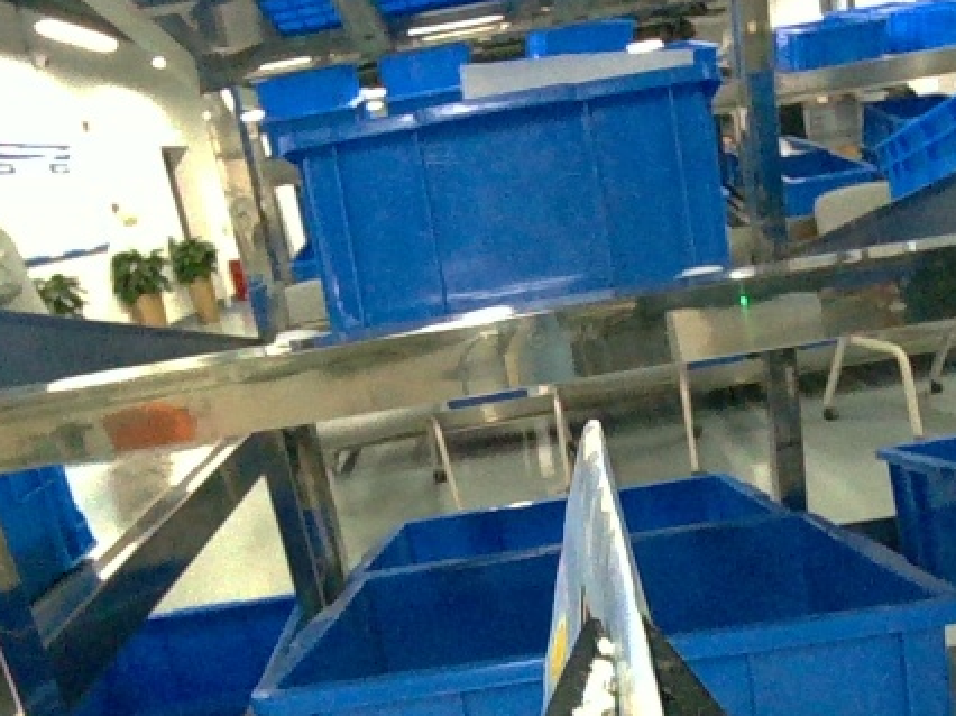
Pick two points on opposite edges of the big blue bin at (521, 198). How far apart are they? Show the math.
True size ≈ 32.5 cm
Opposite edges: (310, 236), (717, 164)
Size in pixels = √((717 - 310)² + (236 - 164)²) = 413 px
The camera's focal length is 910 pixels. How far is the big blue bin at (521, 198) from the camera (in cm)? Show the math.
Distance from the camera = focal length × true size / size in pixels = 910 × 32.5 / 413 = 71.6 cm
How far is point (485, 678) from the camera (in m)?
0.59
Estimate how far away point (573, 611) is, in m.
0.14
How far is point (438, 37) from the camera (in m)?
1.05
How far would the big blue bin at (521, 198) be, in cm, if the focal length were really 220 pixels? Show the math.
Distance from the camera = focal length × true size / size in pixels = 220 × 32.5 / 413 = 17.3 cm
